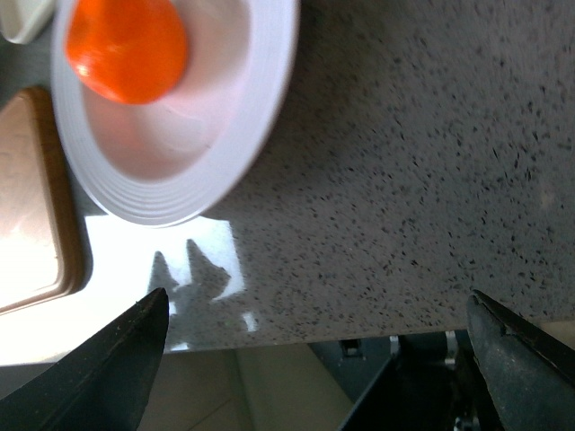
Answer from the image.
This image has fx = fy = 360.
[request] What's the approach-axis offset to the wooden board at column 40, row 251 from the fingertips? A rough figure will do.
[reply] 21 cm from the fingertips.
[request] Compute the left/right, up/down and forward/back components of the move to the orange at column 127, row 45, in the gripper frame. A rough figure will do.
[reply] The fingertips will meet the orange at column 127, row 45 after a gripper-frame move of 10 cm to the left, 6 cm up and 14 cm forward.
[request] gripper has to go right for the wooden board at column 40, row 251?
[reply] no
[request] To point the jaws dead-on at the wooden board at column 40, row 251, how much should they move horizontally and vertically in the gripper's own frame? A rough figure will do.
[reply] Go 25 cm to the left and 14 cm down.
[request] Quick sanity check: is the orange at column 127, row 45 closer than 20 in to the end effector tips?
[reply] yes
